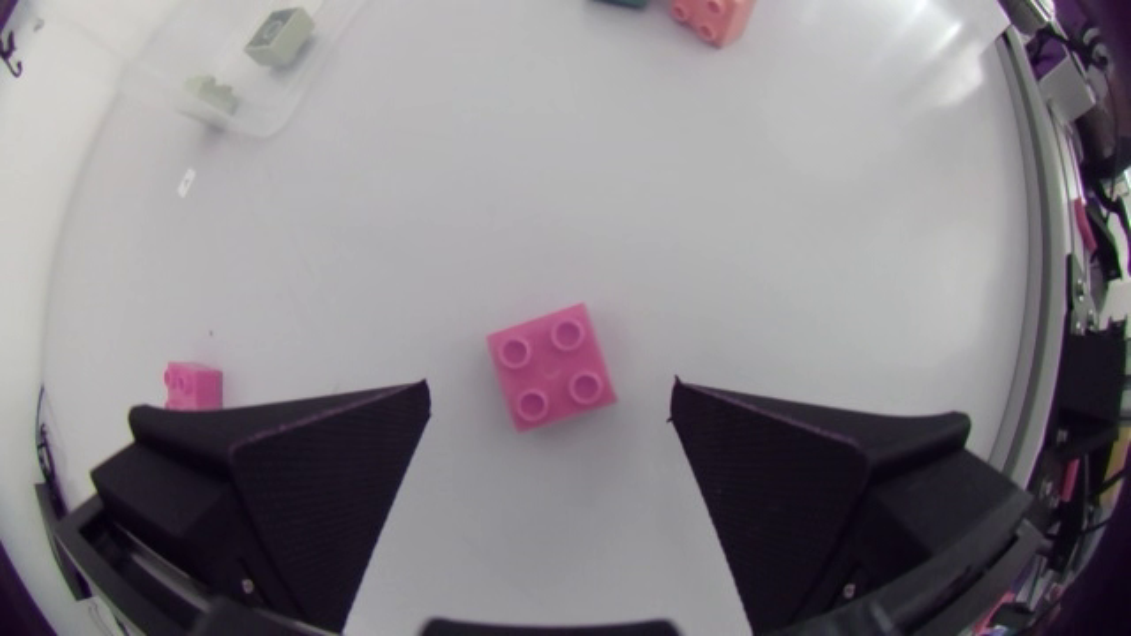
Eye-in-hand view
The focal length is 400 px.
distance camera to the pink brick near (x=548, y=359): 4.6 inches
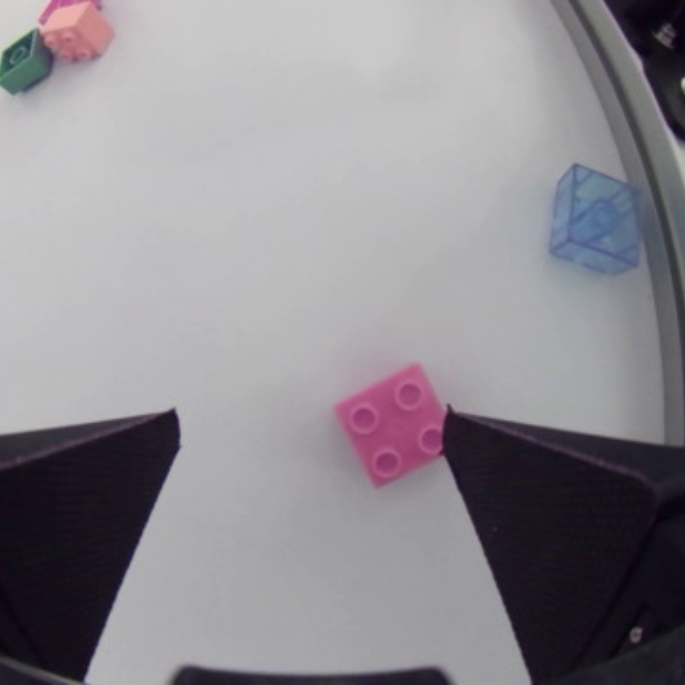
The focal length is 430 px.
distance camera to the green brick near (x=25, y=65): 7.3 inches
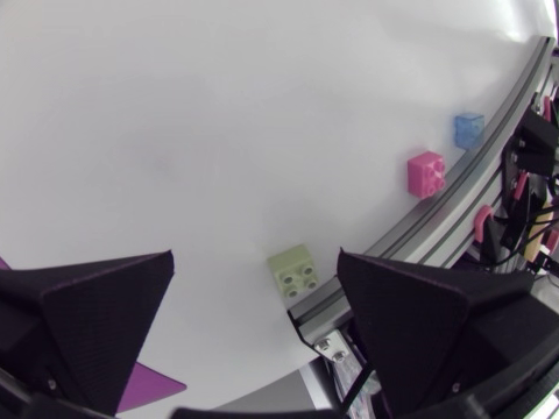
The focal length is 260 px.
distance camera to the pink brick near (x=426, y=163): 7.3 inches
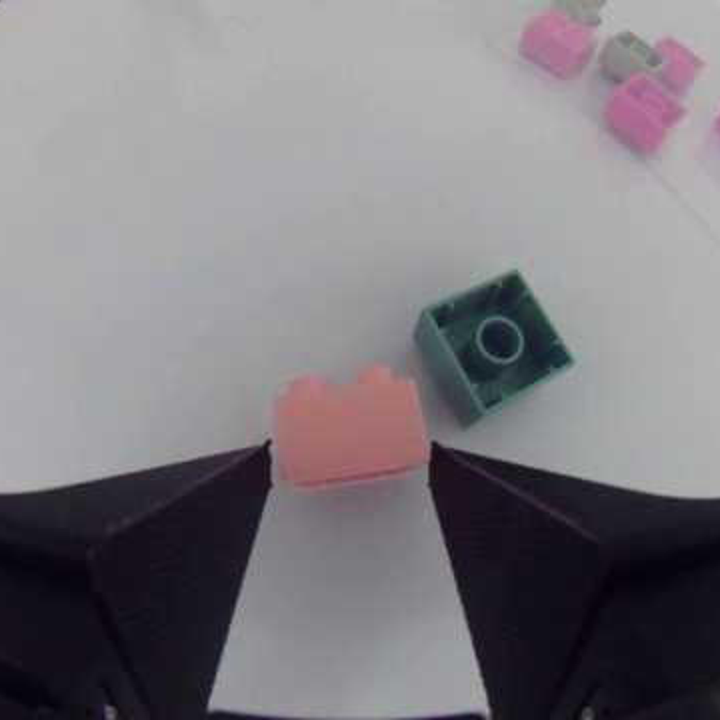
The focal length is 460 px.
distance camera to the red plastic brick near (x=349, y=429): 3.8 inches
